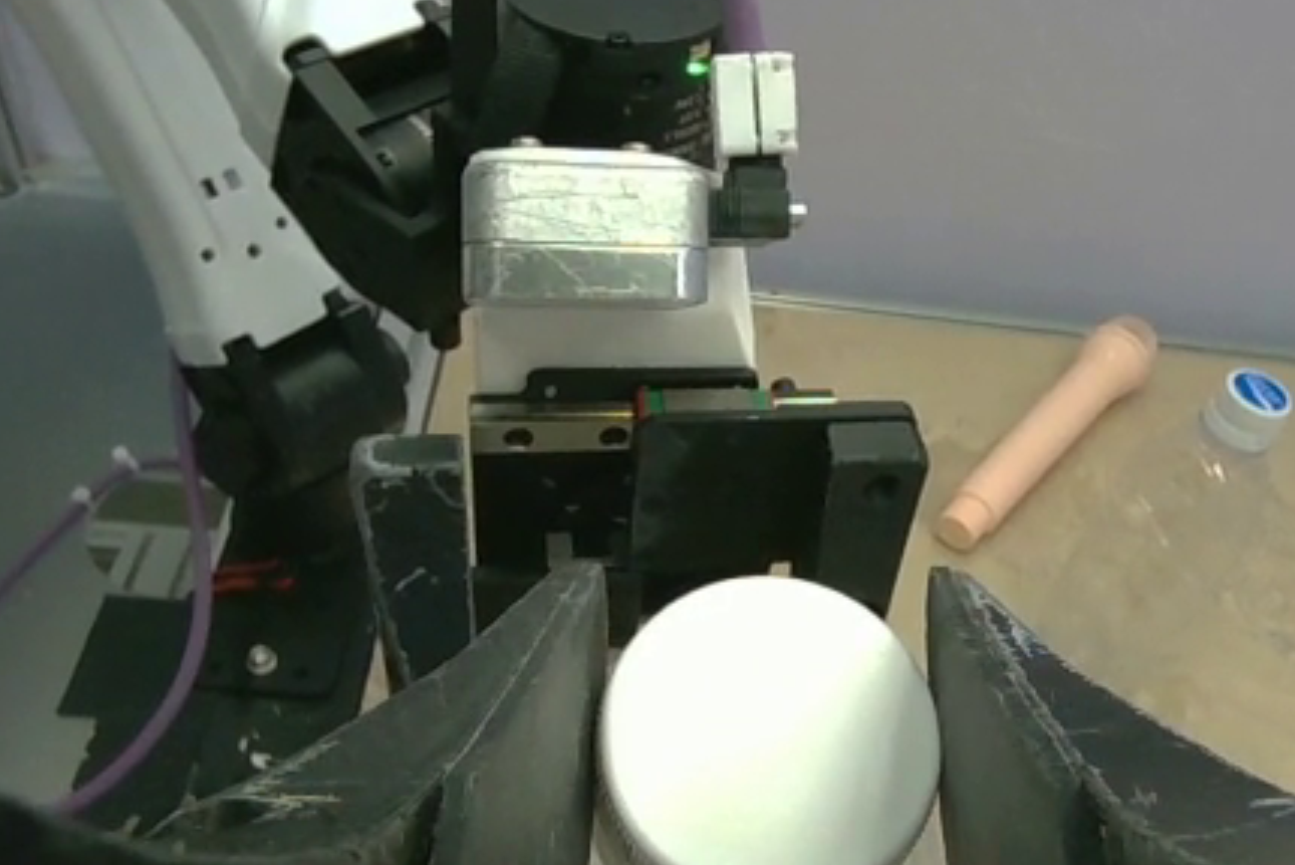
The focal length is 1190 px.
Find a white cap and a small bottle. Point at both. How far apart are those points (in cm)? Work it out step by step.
White cap: at (769, 733), depth ≈ 13.0 cm
Small bottle: at (775, 827), depth ≈ 12.3 cm
Offset across the image ≈ 0.8 cm
Depth offset = 13.0 - 12.3 = 0.7 cm
Straight-line distance = √(offset across the image² + depth offset²) = √(0.8² + 0.7²) = 1.1 cm
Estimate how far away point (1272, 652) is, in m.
0.679
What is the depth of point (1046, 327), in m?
0.872
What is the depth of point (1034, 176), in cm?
81.4
